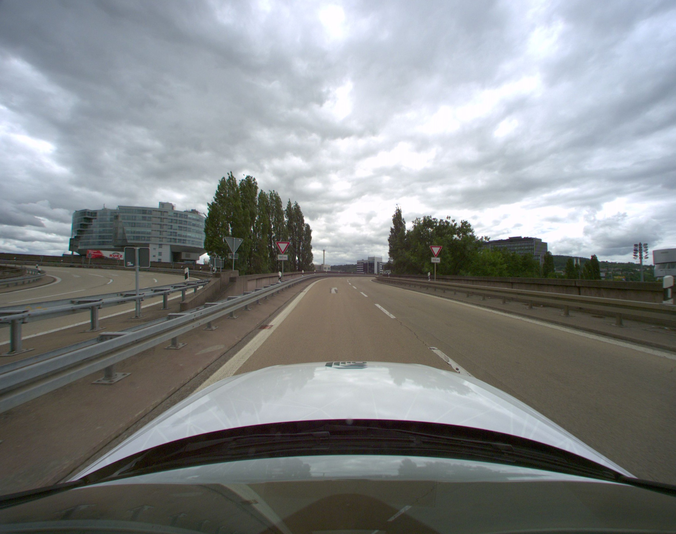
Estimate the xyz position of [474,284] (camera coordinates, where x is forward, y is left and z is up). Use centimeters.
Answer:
(1391, -724, -106)

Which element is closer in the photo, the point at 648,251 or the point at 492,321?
the point at 492,321

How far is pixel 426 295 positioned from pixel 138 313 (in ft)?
40.6

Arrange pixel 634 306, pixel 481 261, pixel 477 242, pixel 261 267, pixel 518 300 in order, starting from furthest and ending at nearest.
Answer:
1. pixel 261 267
2. pixel 477 242
3. pixel 481 261
4. pixel 518 300
5. pixel 634 306

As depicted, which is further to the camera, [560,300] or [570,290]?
[570,290]

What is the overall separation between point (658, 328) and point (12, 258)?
93228 mm

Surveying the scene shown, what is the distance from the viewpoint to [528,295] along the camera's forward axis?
843cm

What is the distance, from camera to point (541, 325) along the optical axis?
20.8ft

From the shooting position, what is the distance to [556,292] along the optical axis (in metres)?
8.80

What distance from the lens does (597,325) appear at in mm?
5969

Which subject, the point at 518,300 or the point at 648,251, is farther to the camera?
the point at 648,251

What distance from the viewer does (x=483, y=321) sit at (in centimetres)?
696

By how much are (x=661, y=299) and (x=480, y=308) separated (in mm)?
4396

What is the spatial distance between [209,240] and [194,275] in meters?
6.44

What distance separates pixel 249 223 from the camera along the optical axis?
3624cm

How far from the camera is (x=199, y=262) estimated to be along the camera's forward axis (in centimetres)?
7605

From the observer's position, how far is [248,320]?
6.99 meters

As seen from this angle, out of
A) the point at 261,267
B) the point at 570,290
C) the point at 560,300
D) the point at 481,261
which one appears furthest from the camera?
the point at 261,267

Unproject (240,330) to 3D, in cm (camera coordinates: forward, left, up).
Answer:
(595, 240, -151)

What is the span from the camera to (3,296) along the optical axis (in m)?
14.7

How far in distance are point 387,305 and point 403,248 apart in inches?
853

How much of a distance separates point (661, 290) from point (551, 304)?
10.4ft

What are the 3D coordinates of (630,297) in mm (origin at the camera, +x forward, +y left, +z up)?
(6631, -7552, -821)
